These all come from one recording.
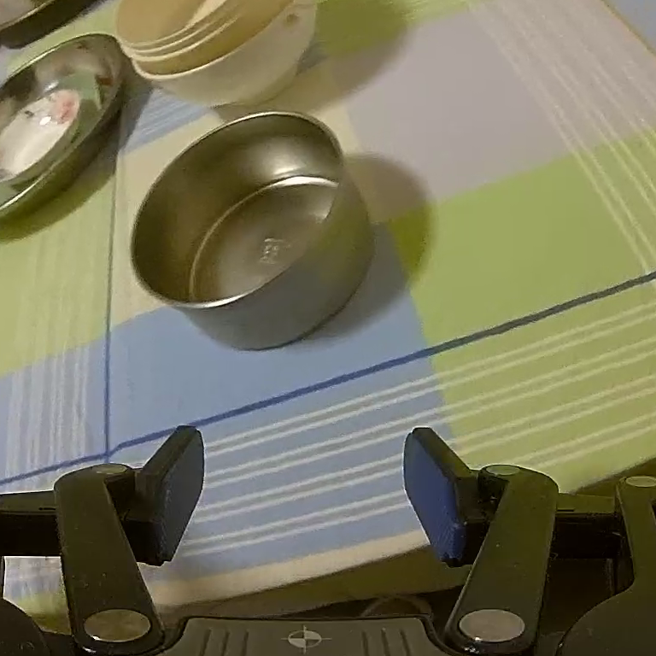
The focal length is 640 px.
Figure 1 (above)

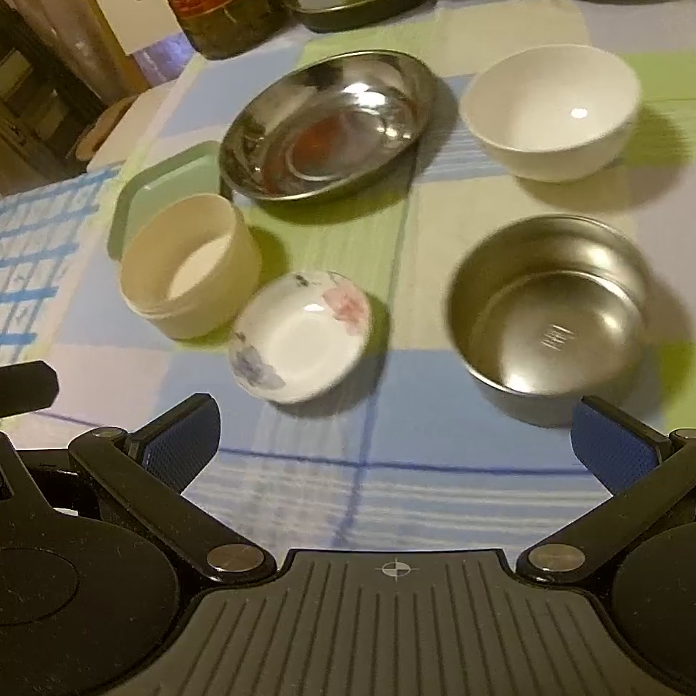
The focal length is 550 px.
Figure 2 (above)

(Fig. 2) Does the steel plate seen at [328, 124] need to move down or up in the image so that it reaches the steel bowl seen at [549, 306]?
down
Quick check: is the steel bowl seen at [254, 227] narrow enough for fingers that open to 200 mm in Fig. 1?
yes
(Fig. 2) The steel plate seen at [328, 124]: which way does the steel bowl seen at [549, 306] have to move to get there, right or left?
left
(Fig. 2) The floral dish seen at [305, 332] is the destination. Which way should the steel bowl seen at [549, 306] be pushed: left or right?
left
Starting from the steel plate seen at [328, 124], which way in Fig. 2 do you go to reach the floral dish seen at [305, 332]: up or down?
down
